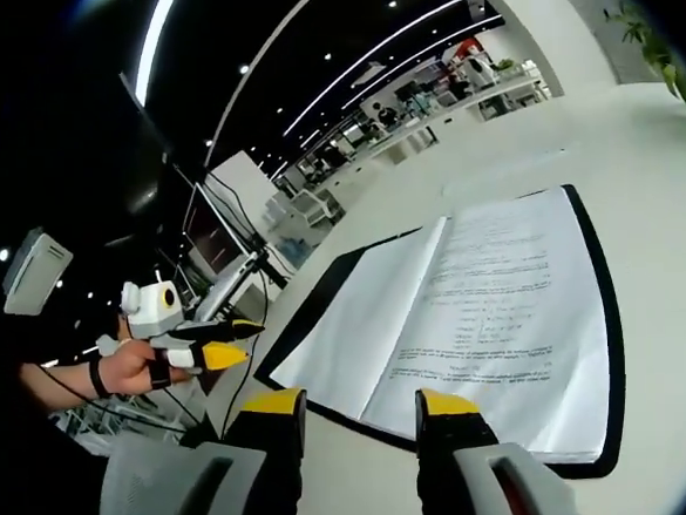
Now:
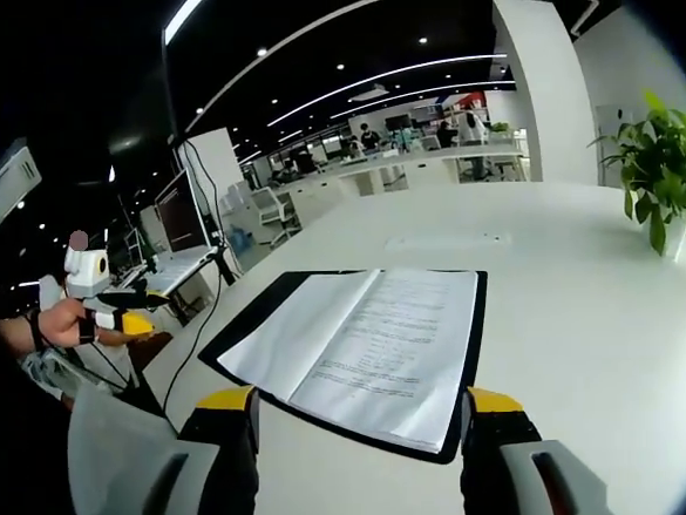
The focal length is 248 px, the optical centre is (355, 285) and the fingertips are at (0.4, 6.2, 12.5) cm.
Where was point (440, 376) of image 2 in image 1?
[580, 333]
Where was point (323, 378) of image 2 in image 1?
[406, 376]
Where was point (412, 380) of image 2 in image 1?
[541, 351]
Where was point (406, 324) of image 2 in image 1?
[504, 270]
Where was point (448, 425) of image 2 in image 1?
[607, 412]
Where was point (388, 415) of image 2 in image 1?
[520, 417]
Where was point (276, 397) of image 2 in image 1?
[344, 414]
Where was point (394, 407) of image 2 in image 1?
[526, 401]
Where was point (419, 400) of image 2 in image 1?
[562, 381]
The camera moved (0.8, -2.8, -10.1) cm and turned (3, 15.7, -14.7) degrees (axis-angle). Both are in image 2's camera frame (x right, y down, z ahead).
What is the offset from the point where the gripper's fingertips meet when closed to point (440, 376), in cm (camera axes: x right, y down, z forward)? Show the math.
Same point in image 1: (580, 333)
Lens distortion: too large to triangulate
Depth by eye ≈ 24.0 cm
Right of the camera ≈ 9.0 cm
Down from the camera ≈ 9.6 cm
From the fingertips = (right, down, depth) − fingertips = (9.0, 9.6, 24.0) − (0.4, 6.2, 12.5) = (8.6, 3.4, 11.5) cm
Between the fingers? no
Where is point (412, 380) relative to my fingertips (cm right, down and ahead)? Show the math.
Same point in image 1: (541, 351)
Lens distortion: too large to triangulate
Depth by eye ≈ 24.9 cm
Right of the camera ≈ 6.1 cm
Down from the camera ≈ 10.2 cm
From the fingertips = (right, down, depth) − fingertips = (6.1, 10.2, 24.9) − (0.4, 6.2, 12.5) = (5.7, 4.0, 12.4) cm
Between the fingers? no
